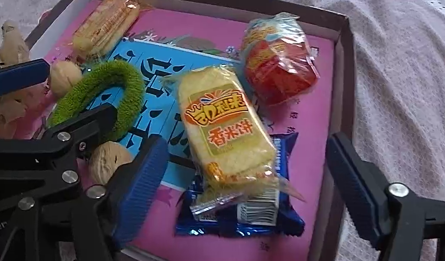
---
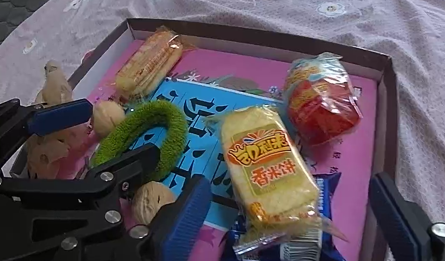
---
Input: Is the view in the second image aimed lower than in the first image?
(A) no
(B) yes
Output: (A)
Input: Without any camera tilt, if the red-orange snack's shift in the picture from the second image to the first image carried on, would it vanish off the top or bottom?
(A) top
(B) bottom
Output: (A)
